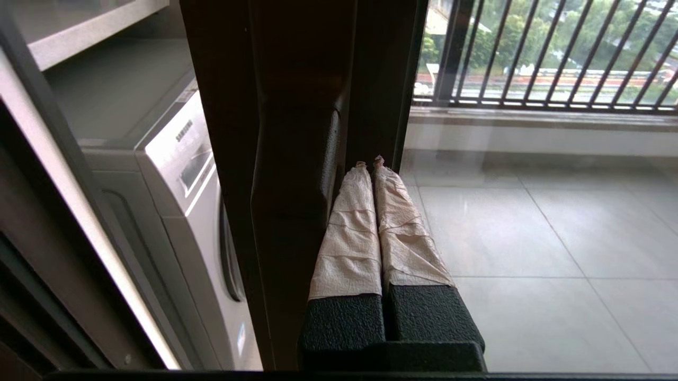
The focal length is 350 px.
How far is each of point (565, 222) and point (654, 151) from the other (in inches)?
37.23

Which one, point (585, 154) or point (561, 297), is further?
point (585, 154)

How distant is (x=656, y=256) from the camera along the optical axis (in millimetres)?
1505

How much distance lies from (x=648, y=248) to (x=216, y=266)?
184.6cm

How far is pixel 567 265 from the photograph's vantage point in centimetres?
143.9

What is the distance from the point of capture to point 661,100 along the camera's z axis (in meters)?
1.99

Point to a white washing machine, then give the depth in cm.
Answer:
[180,169], 52.1 cm

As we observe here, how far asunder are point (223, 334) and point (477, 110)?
174.4 cm

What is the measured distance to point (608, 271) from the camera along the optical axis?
1.44 m

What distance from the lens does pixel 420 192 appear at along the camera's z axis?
169.1 centimetres

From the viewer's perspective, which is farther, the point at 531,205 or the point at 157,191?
the point at 531,205

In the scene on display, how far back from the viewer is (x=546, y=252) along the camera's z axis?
148.0 centimetres

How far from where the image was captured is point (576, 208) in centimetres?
168.7

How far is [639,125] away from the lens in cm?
188.6

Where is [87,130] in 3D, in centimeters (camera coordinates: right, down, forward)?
(-36.4, -9.5, 49.7)

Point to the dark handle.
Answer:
(297, 174)

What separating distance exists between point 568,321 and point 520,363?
288 mm

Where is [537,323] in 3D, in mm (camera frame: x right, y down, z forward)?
(718, 460, 1247)

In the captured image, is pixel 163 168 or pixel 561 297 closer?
pixel 163 168
